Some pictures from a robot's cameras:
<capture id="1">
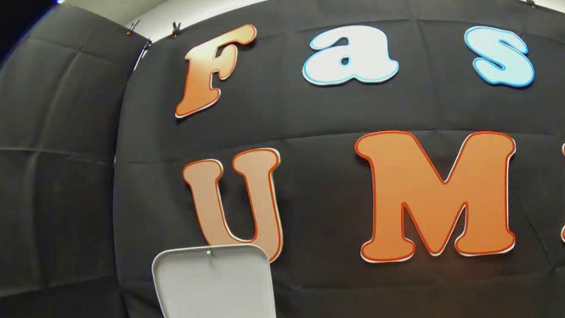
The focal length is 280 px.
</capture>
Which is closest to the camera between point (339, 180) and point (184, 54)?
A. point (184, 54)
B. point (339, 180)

B. point (339, 180)

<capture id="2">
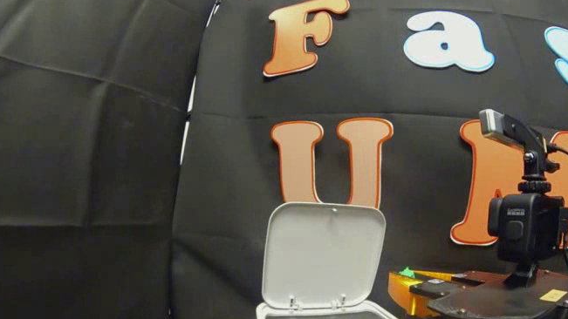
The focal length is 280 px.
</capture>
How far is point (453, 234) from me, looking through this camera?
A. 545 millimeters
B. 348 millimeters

A. 545 millimeters

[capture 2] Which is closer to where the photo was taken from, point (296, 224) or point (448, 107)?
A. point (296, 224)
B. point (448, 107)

A. point (296, 224)

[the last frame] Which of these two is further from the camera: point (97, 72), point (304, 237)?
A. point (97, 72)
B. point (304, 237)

A. point (97, 72)

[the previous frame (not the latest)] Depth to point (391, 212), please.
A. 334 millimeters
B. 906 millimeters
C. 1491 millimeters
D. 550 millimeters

D. 550 millimeters

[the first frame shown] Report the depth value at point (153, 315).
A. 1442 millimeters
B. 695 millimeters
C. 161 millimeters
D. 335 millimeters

B. 695 millimeters

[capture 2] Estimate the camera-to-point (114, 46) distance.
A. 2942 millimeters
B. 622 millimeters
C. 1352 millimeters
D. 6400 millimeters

B. 622 millimeters

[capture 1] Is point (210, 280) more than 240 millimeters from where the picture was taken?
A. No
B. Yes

B. Yes

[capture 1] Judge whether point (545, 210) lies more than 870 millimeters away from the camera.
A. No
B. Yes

A. No

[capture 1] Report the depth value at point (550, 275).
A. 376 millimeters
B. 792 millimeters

A. 376 millimeters

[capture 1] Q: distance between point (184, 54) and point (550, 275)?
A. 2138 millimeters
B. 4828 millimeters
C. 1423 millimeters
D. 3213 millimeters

C. 1423 millimeters

